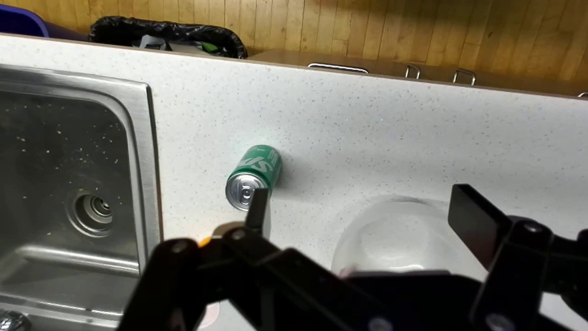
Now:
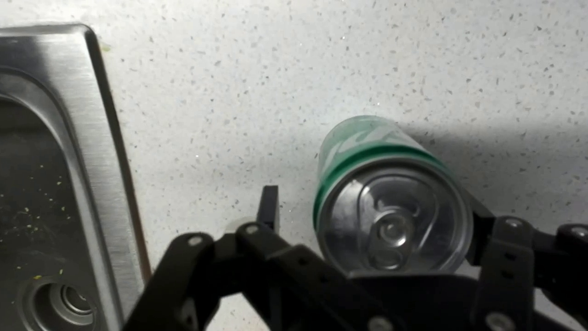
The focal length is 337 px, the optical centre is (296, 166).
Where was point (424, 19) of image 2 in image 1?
[292, 111]
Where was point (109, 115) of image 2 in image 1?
[152, 124]
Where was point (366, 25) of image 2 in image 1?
[269, 108]
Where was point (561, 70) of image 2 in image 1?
[344, 141]
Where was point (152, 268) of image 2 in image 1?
[161, 194]
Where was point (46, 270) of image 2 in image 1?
[87, 186]
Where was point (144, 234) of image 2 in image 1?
[159, 178]
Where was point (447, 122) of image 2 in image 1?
[299, 153]
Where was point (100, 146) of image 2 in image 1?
[145, 137]
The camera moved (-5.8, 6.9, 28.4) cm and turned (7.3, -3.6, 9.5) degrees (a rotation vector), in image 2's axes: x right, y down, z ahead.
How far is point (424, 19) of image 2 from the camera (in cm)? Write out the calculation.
In image 1: (292, 111)
Lens distortion: small
With the camera's turn undone = (292, 111) rotated by (-7.3, 3.6, -9.5) degrees = (308, 154)
Parallax in y = 154 - 19 = 135 px
Pixels from centre = 154 - 166 = -12 px
Depth = (focal length × move down - pixels from centre × move ahead) / parallax = (337 × 6.9 - (-12) × 28.4) / 135 = (2325.3 - (-340.8)) / 135 = 2666.1 / 135 = 19.7 cm
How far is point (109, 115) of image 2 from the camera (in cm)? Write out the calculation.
In image 1: (152, 124)
Lens distortion: small
With the camera's turn undone = (152, 124) rotated by (-7.3, 3.6, -9.5) degrees = (175, 189)
Parallax in y = 189 - 115 = 74 px
Pixels from centre = 189 - 166 = 23 px
Depth = (focal length × move down - pixels from centre × move ahead) / parallax = (337 × 6.9 - 23 × 28.4) / 74 = (2325.3 - 653.2) / 74 = 1672.1 / 74 = 22.6 cm
